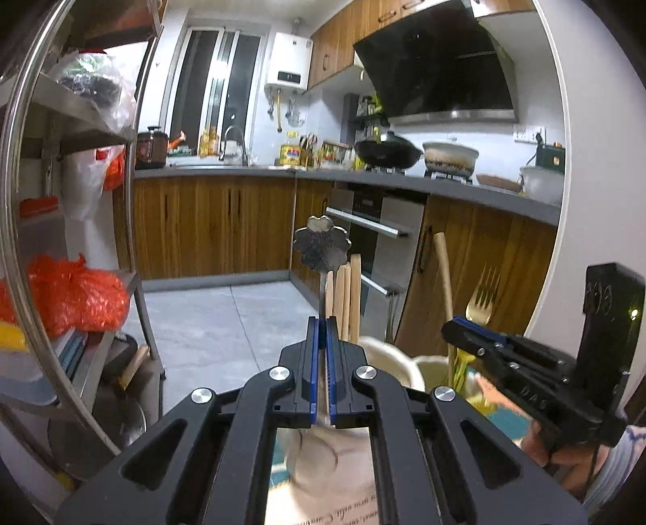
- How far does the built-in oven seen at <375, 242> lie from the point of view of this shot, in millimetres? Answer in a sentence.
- Seen from the camera, the built-in oven seen at <375, 242> lies at a depth of 912 mm.
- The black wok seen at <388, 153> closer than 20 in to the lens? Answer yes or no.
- no
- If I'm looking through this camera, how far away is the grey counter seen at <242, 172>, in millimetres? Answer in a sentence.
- Relative to the camera, the grey counter seen at <242, 172> sits at a depth of 1379 mm.
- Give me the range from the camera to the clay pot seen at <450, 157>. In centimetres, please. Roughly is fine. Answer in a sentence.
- The clay pot seen at <450, 157> sits 78 cm from the camera.
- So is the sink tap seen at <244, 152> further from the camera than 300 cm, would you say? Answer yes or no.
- no
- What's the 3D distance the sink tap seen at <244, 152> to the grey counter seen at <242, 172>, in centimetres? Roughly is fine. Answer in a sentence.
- As the crow flies, the sink tap seen at <244, 152> to the grey counter seen at <242, 172> is 50 cm.
